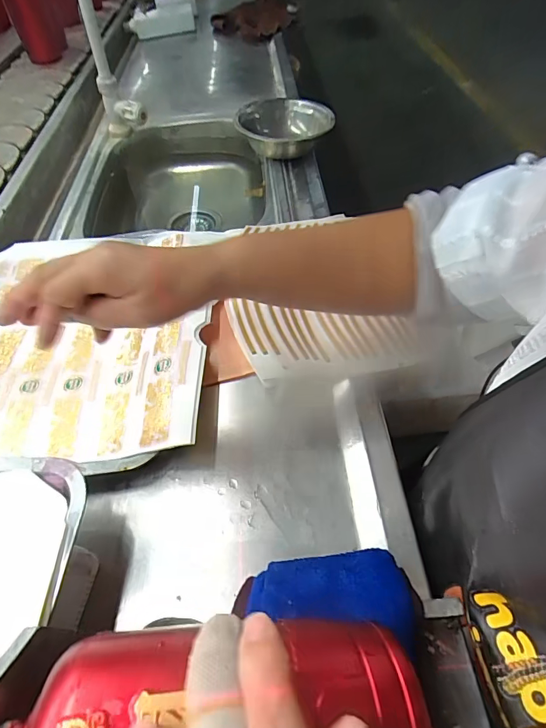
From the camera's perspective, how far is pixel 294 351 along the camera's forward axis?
0.420 m

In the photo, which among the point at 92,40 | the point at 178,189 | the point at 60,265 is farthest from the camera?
the point at 178,189

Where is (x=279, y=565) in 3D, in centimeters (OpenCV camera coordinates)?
(0.5, 13.8, 27.8)

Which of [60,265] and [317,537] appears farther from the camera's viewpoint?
[317,537]

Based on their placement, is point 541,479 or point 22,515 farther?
point 22,515

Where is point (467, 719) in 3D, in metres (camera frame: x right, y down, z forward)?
(0.115, 0.211, 0.240)

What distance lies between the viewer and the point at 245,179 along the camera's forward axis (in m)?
0.821

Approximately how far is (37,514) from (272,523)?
177 millimetres

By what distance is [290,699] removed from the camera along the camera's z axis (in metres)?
0.144

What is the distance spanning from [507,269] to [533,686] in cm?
22.1

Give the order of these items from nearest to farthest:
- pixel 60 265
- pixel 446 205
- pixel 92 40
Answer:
pixel 60 265
pixel 446 205
pixel 92 40

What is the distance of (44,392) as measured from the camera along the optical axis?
0.422m

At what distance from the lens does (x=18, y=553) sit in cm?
28.5

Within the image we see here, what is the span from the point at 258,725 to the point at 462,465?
7.30 inches

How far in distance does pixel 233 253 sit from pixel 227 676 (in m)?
0.241

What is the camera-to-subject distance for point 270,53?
116.9 cm

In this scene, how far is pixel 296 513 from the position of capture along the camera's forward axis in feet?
1.102

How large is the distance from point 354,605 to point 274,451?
0.232m

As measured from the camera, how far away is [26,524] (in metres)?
0.295

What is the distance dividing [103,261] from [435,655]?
32.9 centimetres

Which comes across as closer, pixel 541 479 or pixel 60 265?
pixel 541 479

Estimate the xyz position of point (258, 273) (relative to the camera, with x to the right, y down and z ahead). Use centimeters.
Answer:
(-1.1, -6.8, 30.3)

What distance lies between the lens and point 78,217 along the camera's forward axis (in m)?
0.661
